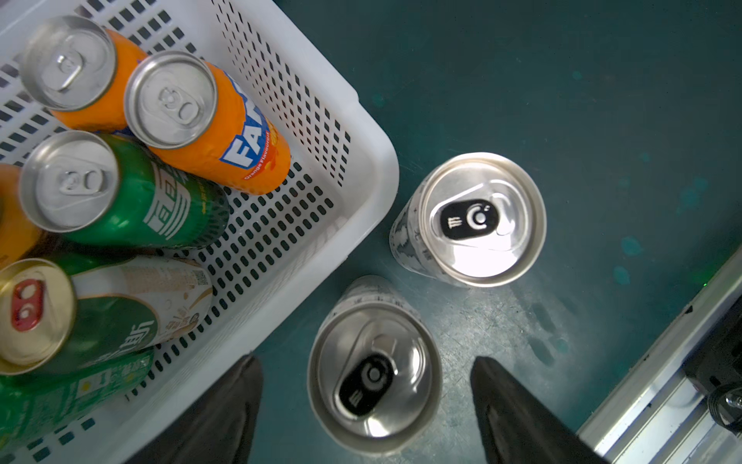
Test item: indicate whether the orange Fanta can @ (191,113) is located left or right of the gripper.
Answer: Left
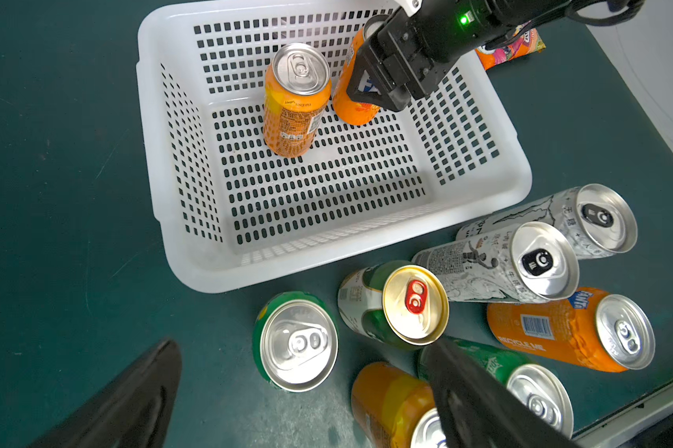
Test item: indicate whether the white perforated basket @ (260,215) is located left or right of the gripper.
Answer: Left
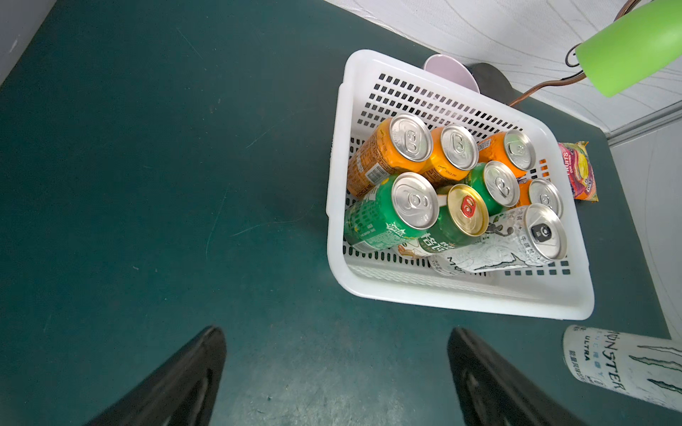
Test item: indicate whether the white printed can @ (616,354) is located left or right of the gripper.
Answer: Right
